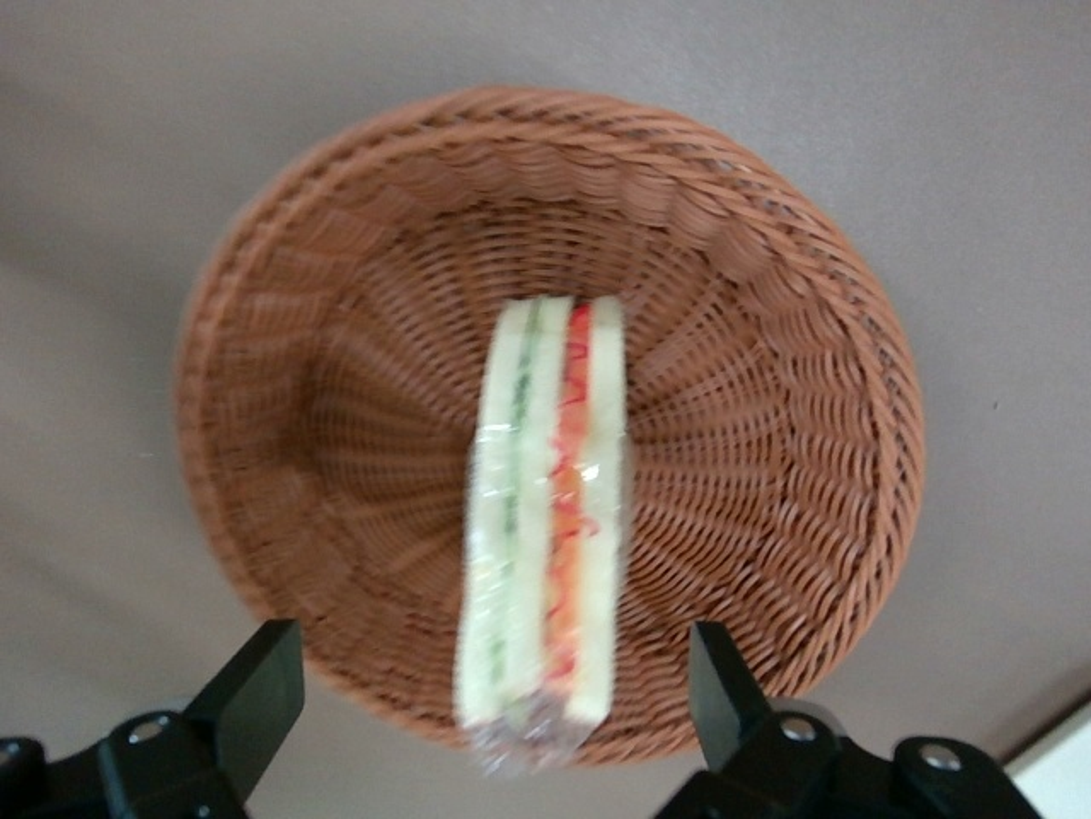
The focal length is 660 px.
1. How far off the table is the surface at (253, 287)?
4.5 centimeters.
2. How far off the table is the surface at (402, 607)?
1.8 centimeters.
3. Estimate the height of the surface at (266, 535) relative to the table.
3.7 centimeters.
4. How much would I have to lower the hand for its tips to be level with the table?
15.1 centimeters.
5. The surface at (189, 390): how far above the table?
5.1 centimeters.
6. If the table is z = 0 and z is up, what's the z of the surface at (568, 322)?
4.9 centimeters.
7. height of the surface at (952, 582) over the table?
0.0 centimeters.
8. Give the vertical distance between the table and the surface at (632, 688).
3.3 centimeters.
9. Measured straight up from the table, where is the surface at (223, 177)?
0.0 centimeters.
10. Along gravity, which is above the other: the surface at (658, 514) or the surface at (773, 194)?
The surface at (773, 194).
